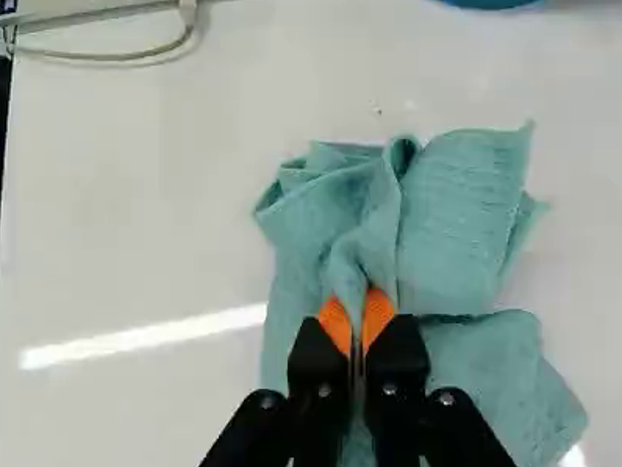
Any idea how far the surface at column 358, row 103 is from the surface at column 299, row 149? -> 2.2in
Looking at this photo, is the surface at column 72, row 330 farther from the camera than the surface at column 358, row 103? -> no
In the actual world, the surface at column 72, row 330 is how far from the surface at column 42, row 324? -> 0.7in
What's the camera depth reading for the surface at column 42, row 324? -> 9.2in
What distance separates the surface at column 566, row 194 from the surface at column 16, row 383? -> 13.7in
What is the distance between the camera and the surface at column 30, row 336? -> 9.1in
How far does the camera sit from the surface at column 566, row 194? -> 9.0in
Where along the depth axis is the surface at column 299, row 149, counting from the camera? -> 10.2in
